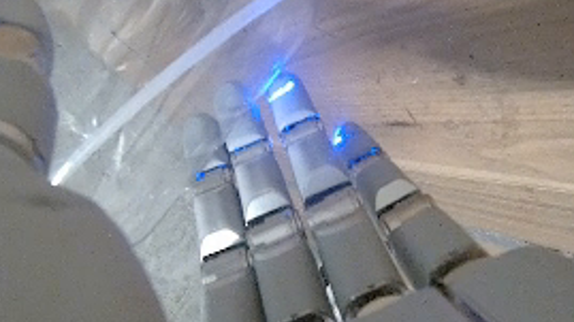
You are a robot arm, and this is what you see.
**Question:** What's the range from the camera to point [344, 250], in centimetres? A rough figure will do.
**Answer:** I'd estimate 11 centimetres.

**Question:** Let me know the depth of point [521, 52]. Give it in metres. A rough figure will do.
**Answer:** Roughly 0.18 metres.

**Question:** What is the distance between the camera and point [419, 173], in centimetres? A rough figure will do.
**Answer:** It's roughly 32 centimetres from the lens.

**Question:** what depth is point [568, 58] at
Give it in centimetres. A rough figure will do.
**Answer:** Roughly 17 centimetres from the viewpoint.

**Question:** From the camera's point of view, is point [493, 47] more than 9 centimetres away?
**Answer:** yes

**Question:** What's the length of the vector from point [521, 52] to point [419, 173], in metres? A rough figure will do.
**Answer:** Best guess: 0.15 metres.

